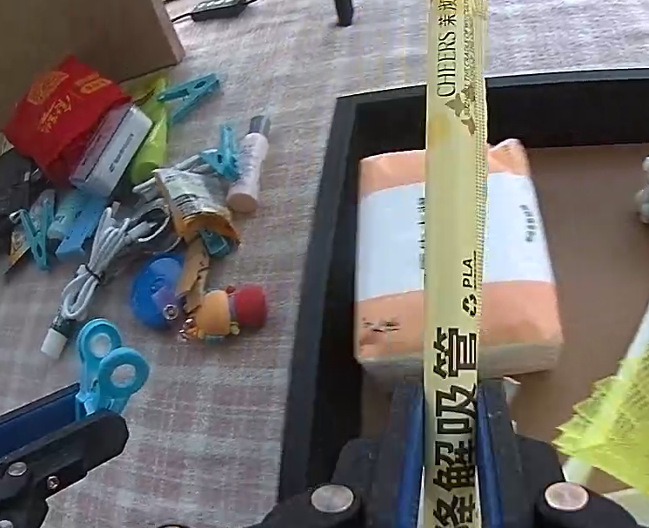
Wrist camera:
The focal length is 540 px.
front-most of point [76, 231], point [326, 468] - Point [326, 468]
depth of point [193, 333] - 11.8 inches
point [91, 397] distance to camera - 7.3 inches
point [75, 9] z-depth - 17.3 inches
